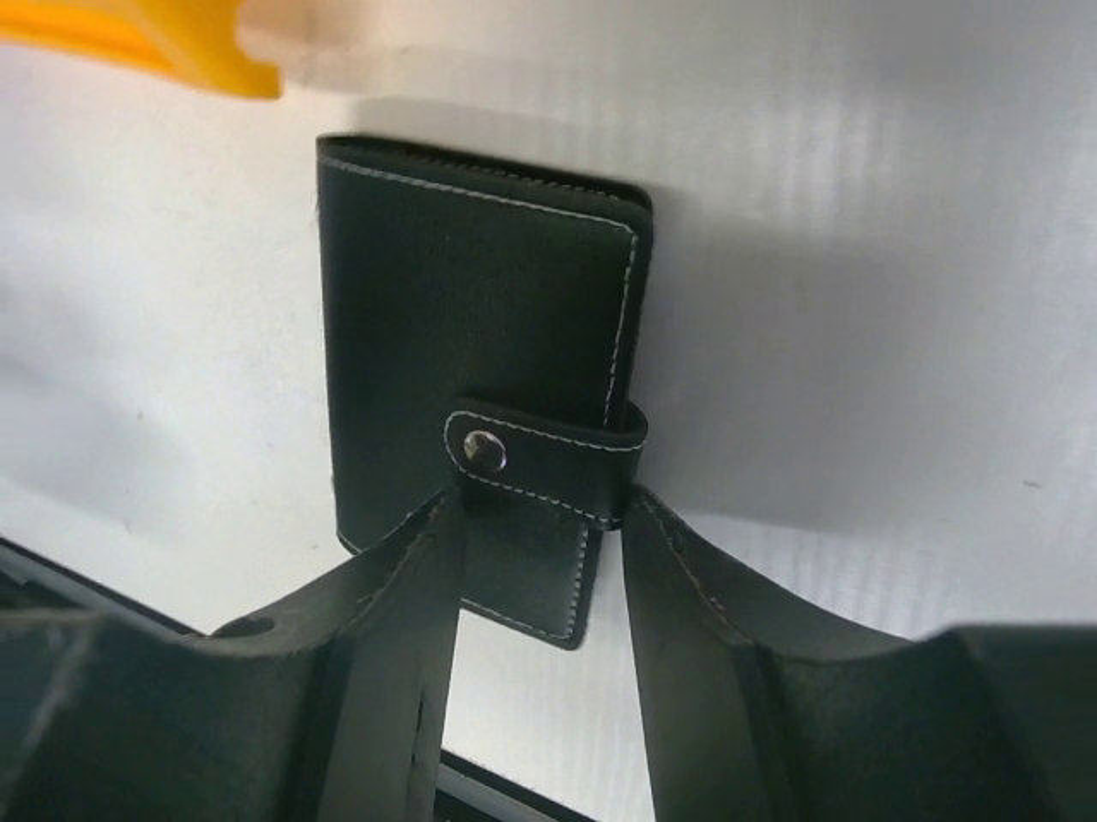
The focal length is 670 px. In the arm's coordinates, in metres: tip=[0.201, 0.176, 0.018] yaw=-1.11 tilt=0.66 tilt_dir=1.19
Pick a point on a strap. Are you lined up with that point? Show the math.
Strap: at (576, 470)
Spot straight below the gripper: (544, 498)
Error right in the picture: about 0.013 m
Error up in the picture: about 0.016 m
Picture right, in the arm's axes = (cos(yaw), sin(yaw)) = (cos(-1.11), sin(-1.11)) = (0.445, -0.896)
Picture up, in the arm's axes = (-sin(yaw), cos(yaw)) = (0.896, 0.445)
Move = error right * picture right + error up * picture up = 0.013 * (0.445, -0.896) + 0.016 * (0.896, 0.445) = (0.020, -0.005) m
Goal = tip + move = (0.201, 0.176) + (0.020, -0.005) = (0.221, 0.171) m
Distance to move = sqrt(0.020^2 + (-0.005)^2) = 0.021 m
Lined up (within 0.02 m)? 0.021 >= 0.02, so no
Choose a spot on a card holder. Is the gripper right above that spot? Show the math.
Card holder: at (485, 278)
Spot straight below the gripper: (544, 498)
Error right in the picture: about -0.006 m
Error up in the picture: about 0.050 m
Picture right, in the arm's axes = (cos(yaw), sin(yaw)) = (cos(-1.11), sin(-1.11)) = (0.445, -0.896)
Picture up, in the arm's axes = (-sin(yaw), cos(yaw)) = (0.896, 0.445)
Move = error right * picture right + error up * picture up = -0.006 * (0.445, -0.896) + 0.050 * (0.896, 0.445) = (0.042, 0.028) m
Goal = tip + move = (0.201, 0.176) + (0.042, 0.028) = (0.243, 0.204) m
Distance to move = sqrt(0.042^2 + 0.028^2) = 0.050 m
Lined up (within 0.02 m)? 0.050 >= 0.02, so no
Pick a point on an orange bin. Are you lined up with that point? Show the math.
Orange bin: at (180, 41)
Spot straight below the gripper: (544, 498)
Error right in the picture: about -0.050 m
Error up in the picture: about 0.091 m
Picture right, in the arm's axes = (cos(yaw), sin(yaw)) = (cos(-1.11), sin(-1.11)) = (0.445, -0.896)
Picture up, in the arm's axes = (-sin(yaw), cos(yaw)) = (0.896, 0.445)
Move = error right * picture right + error up * picture up = -0.050 * (0.445, -0.896) + 0.091 * (0.896, 0.445) = (0.059, 0.085) m
Goal = tip + move = (0.201, 0.176) + (0.059, 0.085) = (0.260, 0.261) m
Distance to move = sqrt(0.059^2 + 0.085^2) = 0.103 m
Lined up (within 0.02 m)? 0.103 >= 0.02, so no
